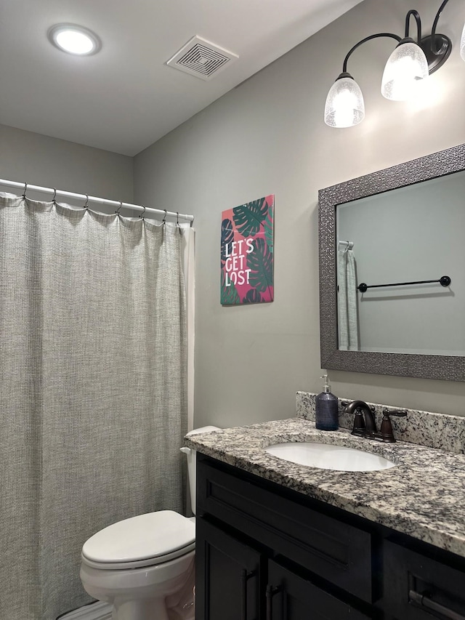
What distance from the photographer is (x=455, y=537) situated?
2.48 feet

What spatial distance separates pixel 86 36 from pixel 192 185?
90cm

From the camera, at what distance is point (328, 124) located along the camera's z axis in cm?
157

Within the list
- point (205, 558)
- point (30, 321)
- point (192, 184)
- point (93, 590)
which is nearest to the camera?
point (205, 558)

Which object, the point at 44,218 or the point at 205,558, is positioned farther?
the point at 44,218

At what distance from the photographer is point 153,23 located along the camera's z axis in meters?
1.79

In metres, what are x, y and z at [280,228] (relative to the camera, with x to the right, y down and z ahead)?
(0.21, -0.36, 1.98)

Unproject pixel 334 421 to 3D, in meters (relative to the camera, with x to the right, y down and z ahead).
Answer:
(0.36, 0.39, 1.57)

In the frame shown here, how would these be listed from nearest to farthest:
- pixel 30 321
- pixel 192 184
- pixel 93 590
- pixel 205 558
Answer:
pixel 205 558
pixel 93 590
pixel 30 321
pixel 192 184

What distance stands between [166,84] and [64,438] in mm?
1801

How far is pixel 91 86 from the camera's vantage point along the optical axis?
2258 millimetres

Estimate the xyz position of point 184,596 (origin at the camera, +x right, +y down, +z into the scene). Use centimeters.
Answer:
(-20, 118, 183)

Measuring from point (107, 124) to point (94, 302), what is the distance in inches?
47.2

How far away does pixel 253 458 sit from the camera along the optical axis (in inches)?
47.8

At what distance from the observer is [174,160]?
2.75 m

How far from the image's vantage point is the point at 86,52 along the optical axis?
198 centimetres

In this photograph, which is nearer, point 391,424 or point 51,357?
point 391,424

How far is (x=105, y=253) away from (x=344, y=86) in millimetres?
1345

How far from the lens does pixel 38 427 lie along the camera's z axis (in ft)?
6.57

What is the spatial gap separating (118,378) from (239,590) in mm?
1260

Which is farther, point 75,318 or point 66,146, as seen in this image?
point 66,146

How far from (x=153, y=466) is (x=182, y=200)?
1513mm

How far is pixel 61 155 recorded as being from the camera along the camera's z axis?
2.89 meters
